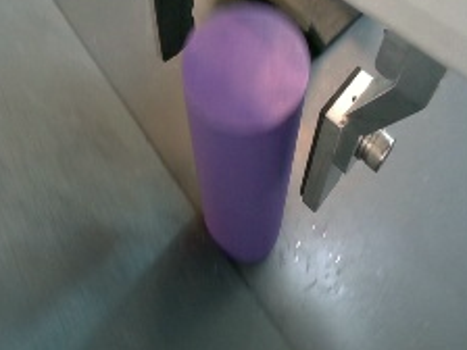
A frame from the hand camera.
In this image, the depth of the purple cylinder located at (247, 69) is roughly 124 millimeters.
